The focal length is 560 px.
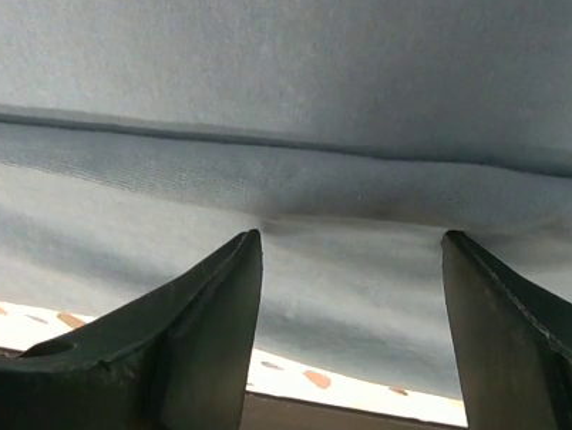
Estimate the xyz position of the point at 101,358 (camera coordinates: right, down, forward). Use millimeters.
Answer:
(-21, 17, 70)

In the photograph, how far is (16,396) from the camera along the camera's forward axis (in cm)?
5.0

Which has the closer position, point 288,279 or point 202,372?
point 202,372

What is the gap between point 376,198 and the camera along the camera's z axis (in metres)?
0.13

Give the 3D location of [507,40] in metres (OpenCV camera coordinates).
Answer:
(0.039, -0.031, 0.094)

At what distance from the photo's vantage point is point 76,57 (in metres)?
0.13

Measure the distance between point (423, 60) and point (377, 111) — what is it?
0.02 metres

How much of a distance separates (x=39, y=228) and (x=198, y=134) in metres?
0.09

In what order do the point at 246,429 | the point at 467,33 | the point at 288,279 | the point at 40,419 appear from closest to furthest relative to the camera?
the point at 40,419
the point at 467,33
the point at 288,279
the point at 246,429

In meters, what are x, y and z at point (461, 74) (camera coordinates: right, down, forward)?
(0.034, -0.027, 0.103)

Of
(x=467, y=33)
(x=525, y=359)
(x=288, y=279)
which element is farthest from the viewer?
(x=288, y=279)

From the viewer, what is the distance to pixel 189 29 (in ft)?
0.37

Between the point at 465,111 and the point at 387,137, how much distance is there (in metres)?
0.02

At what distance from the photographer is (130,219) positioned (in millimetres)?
177

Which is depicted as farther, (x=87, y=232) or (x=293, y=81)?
(x=87, y=232)

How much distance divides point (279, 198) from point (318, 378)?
136mm

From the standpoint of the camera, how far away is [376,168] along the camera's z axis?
0.418 feet

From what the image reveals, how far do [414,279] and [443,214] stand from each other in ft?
0.12

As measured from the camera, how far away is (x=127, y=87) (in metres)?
0.13

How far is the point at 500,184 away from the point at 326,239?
0.05 m

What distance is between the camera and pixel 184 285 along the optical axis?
107 millimetres

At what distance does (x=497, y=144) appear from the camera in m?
0.11

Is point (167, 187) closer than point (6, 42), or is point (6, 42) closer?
point (6, 42)
